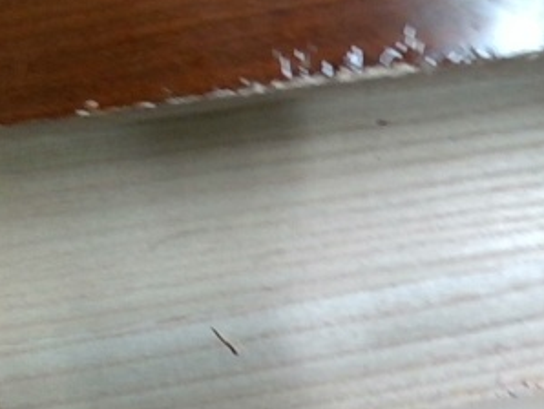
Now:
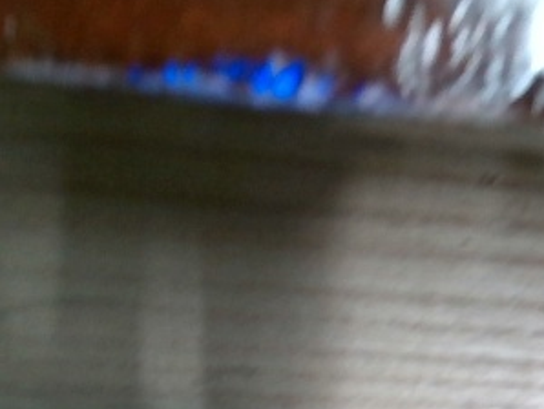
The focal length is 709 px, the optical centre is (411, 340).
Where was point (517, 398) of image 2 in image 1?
[426, 237]
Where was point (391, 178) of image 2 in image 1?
[330, 134]
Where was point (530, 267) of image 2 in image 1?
[415, 164]
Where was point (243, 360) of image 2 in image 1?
[275, 246]
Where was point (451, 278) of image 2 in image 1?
[374, 180]
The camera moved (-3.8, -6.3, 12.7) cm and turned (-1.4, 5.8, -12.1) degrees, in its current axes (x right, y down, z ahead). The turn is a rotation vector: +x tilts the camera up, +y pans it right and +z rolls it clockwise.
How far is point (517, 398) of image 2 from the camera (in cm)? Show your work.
Same point in image 1: (426, 237)
Lens distortion: small
Corrected for the turn = (426, 237) rotated by (1.4, -5.8, 12.1) degrees = (378, 217)
Shift in y = 217 - 398 = -181 px
Pixels from centre = 217 - 340 = -123 px
Depth = (focal length × move down - pixels from centre × move ahead) / shift = (709 × (-6.3) - (-123) × 12.7) / (-181) = (-4466.7 - (-1562.1)) / (-181) = -2904.6 / (-181) = 16.0 cm
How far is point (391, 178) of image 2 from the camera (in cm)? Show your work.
Same point in image 1: (330, 134)
Lens distortion: small
Corrected for the turn = (330, 134) rotated by (1.4, -5.8, 12.1) degrees = (304, 92)
Shift in x = 304 - 391 = -87 px
Pixels from centre = 304 - 411 = -107 px
Depth = (focal length × move right - pixels from centre × move ahead) / shift = (709 × (-3.8) - (-107) × 12.7) / (-87) = (-2694.2 - (-1358.9)) / (-87) = -1335.3 / (-87) = 15.3 cm
